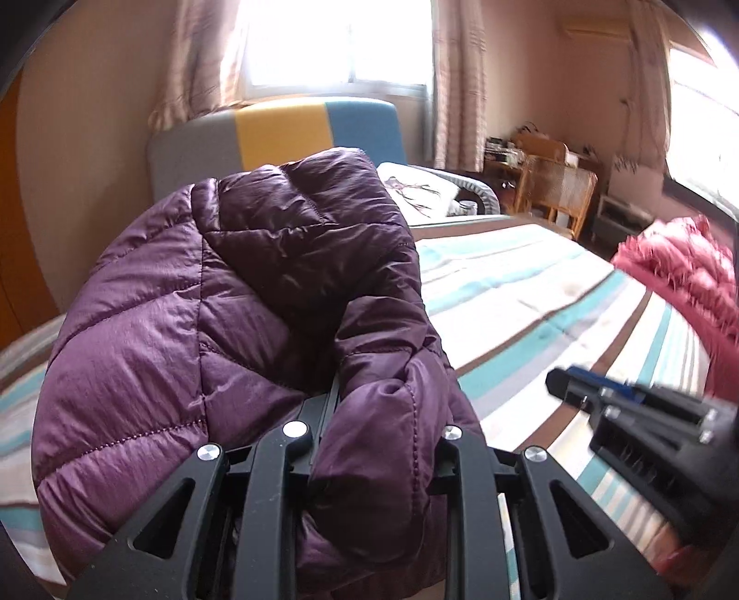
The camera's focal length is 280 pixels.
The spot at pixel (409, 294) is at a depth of 0.113 m.
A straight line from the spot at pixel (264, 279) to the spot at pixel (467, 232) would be 0.435 m long.
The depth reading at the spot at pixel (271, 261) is 0.135 m.
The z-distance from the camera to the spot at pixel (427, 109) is 1.345 m.
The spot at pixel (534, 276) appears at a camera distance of 0.353 m.
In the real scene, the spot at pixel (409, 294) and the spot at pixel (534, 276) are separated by 0.327 m, point to point.
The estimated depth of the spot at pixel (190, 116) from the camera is 0.809 m.
